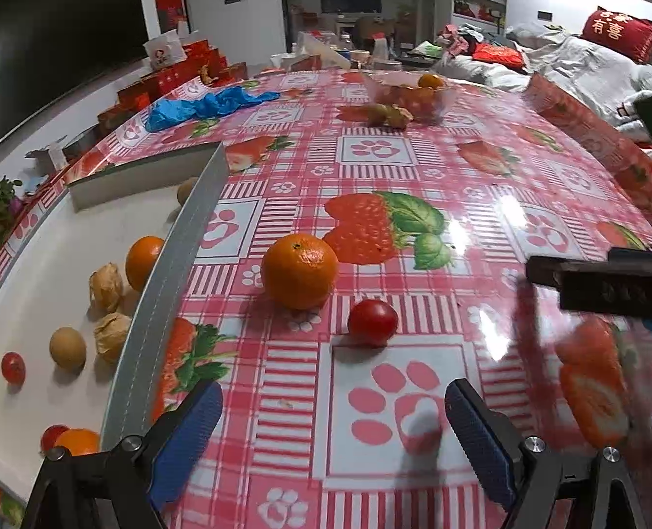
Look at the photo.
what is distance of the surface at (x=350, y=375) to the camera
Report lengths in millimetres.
130

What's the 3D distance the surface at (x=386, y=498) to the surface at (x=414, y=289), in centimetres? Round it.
11

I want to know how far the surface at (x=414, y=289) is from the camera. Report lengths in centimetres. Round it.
16

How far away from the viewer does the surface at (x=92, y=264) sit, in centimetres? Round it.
19

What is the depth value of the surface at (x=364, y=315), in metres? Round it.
0.13

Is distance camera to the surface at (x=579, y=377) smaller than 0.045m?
no

